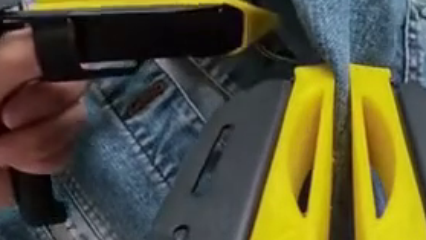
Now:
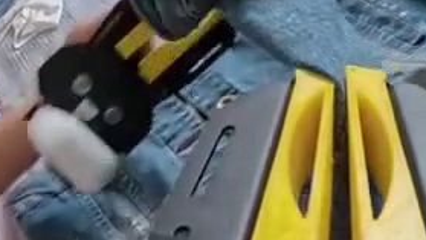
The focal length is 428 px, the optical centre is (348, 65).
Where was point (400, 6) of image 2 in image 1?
out of view
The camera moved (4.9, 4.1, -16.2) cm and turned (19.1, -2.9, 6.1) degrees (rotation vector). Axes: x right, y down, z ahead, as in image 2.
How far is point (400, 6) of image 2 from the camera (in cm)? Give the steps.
In image 1: out of view, so can't triangulate
Estimated depth ≈ 51.6 cm
